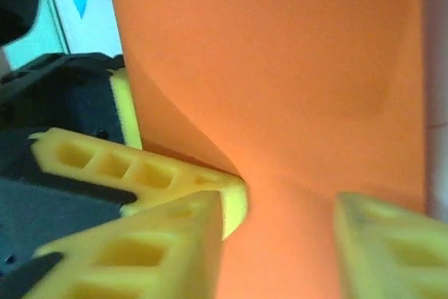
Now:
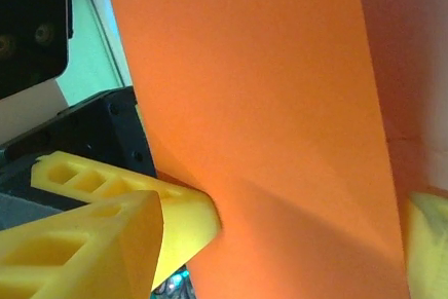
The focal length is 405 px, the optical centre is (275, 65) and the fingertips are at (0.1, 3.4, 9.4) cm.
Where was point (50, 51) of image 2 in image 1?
[20, 5]
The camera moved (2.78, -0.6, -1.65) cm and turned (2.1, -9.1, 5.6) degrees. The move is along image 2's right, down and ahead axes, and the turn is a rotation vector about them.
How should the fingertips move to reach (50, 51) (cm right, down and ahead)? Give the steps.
In image 1: (20, 5)
Lens distortion: small
With the camera's turn undone = (20, 5) rotated by (-2.1, 9.1, -5.6) degrees = (99, 44)
Shift in x = 99 − 50 = 49 px
Pixels from centre = 99 − 275 = -176 px
Depth = (focal length × move right − pixels from centre × move ahead) / shift = (405 × 2.78 − (-176) × (-1.65)) / 49 = (1125.9 − 290.4) / 49 = 835.5 / 49 = 17.1 cm
Right of the camera = (x − centre x) × depth / focal length = (50 − 275) × 17.1 / 405 = -9.5 cm
Down from the camera = (y − centre y) × depth / focal length = (51 − 65) × 17.1 / 405 = -0.6 cm
Offset = (right, down, depth) − fingertips = (-9.5, -0.6, 17.1) − (0.1, 3.4, 9.4) = (-9.6, -4.0, 7.7) cm
Between the fingers? no
